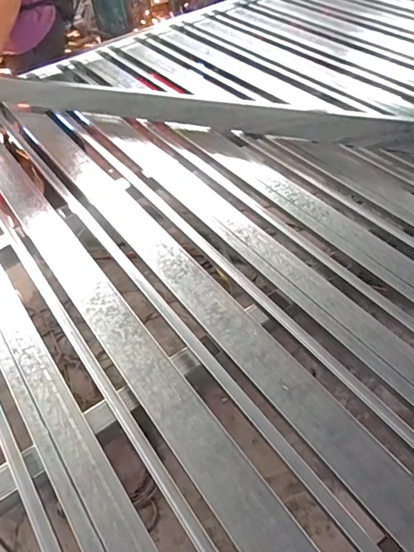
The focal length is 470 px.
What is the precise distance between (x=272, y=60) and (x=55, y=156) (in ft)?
2.928

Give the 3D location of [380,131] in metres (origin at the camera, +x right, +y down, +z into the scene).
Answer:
(0.426, -0.356, 1.151)

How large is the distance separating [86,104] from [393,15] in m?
1.777

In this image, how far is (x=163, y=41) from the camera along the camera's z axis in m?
1.843

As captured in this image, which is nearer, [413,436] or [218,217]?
[413,436]

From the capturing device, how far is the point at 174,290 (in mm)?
880

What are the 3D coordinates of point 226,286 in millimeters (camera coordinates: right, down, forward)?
(38, 20, 908)

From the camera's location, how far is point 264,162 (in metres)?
1.221

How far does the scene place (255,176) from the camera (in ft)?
3.733

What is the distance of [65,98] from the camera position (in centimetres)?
144.4

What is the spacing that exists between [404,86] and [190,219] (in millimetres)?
891

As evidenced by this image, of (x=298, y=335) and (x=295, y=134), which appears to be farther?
(x=295, y=134)

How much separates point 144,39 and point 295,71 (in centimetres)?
65.1

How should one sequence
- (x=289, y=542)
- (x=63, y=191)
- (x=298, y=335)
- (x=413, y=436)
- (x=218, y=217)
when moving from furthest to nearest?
(x=63, y=191) → (x=218, y=217) → (x=298, y=335) → (x=413, y=436) → (x=289, y=542)

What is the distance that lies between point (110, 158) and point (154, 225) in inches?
13.11

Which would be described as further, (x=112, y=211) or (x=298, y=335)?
(x=112, y=211)

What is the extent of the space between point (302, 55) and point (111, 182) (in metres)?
0.932

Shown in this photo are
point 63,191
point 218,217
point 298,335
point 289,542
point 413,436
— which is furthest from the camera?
point 63,191

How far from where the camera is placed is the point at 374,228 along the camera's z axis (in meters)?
0.967

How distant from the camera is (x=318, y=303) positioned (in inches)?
32.59

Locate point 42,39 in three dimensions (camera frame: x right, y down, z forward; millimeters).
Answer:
(-589, -845, 1675)

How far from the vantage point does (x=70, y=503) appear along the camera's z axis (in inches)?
24.67

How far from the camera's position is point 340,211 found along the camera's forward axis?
3.294ft
